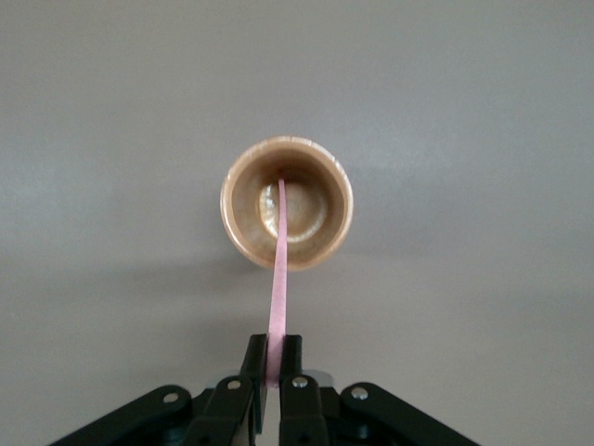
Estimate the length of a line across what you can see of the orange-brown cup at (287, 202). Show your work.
True size ≈ 8.2 cm
Opposite edges: (221, 195), (351, 210)
Apparent size = √((351 - 221)² + (210 - 195)²) = 131 px
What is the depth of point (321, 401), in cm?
10.9
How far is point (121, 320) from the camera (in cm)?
34.8
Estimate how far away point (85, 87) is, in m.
0.337
